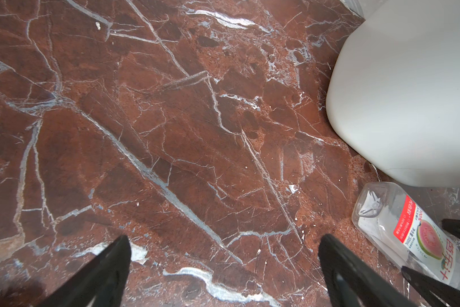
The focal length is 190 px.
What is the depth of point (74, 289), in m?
0.063
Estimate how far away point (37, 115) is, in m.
0.169
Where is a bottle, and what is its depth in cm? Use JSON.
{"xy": [393, 222], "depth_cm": 22.0}
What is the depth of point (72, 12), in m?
0.200
